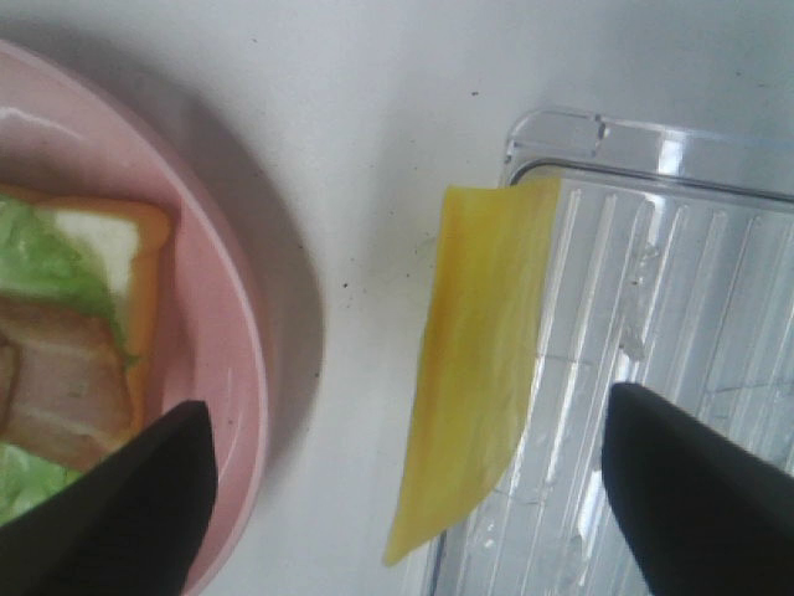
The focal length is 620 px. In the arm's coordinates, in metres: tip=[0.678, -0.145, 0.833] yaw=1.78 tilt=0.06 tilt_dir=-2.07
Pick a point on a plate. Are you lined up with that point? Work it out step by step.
Plate: at (70, 142)
Going straight down, the gripper lands at: (403, 284)
Offset right in the picture ≈ -0.104 m
Offset up in the picture ≈ 0.044 m
Picture right, in the arm's axes = (cos(yaw), sin(yaw)) = (cos(1.78), sin(1.78)) = (-0.208, 0.978)
Picture up, in the arm's axes = (-sin(yaw), cos(yaw)) = (-0.978, -0.208)
Move = offset right * picture right + offset up * picture up = -0.104 * (-0.208, 0.978) + 0.044 * (-0.978, -0.208) = (-0.021, -0.111) m
Goal = tip + move = (0.678, -0.145) + (-0.021, -0.111) = (0.657, -0.256) m
Distance to move = sqrt((-0.021)^2 + (-0.111)^2) = 0.113 m
Lined up (within 0.02 m)? 0.113 >= 0.02, so no
